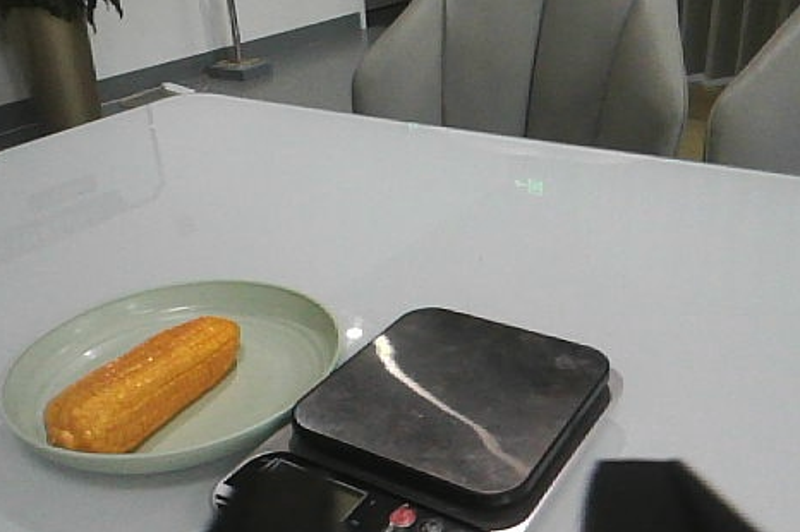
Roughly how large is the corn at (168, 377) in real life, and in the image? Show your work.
Physical size ≈ 12.6 cm
Edges: (54, 444), (239, 336)
Size in the image = √((239 - 54)² + (444 - 336)²) = 214 px
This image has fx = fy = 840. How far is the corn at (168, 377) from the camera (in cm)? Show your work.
Distance from the camera = focal length × physical size / size in the image = 840 × 12.6 / 214 = 49.5 cm
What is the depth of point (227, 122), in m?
1.07
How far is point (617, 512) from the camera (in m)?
0.11
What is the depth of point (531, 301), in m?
0.63
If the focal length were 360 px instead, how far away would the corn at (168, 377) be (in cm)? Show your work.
Distance from the camera = focal length × physical size / size in the image = 360 × 12.6 / 214 = 21.2 cm
